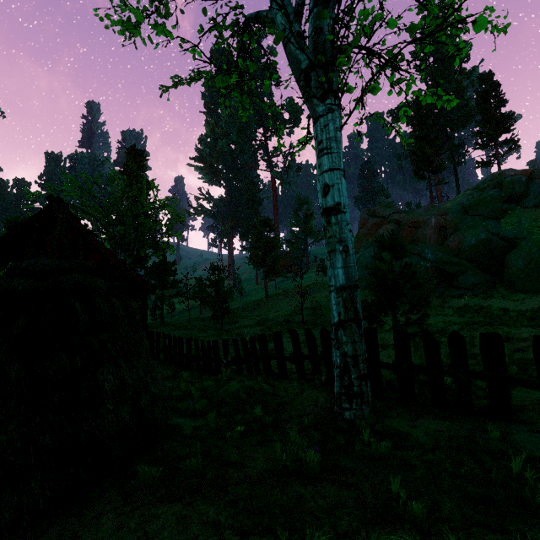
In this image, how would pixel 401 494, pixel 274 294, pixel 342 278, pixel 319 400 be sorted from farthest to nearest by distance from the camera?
1. pixel 274 294
2. pixel 319 400
3. pixel 342 278
4. pixel 401 494

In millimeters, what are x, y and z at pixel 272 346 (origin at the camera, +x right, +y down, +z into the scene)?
(114, 4138, 14633)

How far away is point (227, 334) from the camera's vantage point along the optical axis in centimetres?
1897

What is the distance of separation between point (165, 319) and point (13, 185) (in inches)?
2454

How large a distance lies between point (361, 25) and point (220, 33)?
202 inches

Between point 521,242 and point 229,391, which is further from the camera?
point 521,242

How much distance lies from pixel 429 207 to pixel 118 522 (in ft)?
137

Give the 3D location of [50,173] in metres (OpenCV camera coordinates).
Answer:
(-57.95, -25.47, 71.19)

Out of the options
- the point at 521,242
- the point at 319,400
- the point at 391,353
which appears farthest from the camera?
the point at 521,242

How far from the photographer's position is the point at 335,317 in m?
4.87

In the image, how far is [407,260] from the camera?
22.1 meters

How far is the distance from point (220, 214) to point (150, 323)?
42.1m

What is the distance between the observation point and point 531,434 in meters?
3.50

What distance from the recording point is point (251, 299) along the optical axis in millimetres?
45625

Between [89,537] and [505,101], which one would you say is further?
[505,101]

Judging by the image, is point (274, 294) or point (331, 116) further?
point (274, 294)

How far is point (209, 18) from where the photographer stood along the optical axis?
7.08 meters

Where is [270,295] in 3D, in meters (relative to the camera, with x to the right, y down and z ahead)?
(0.06, 3.65, 38.34)

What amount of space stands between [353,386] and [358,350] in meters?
0.61

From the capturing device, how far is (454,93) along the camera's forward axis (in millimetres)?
51969

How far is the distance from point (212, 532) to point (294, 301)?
97.5 feet

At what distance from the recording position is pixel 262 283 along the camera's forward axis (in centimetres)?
6397

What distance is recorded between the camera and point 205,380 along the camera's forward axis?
814 cm
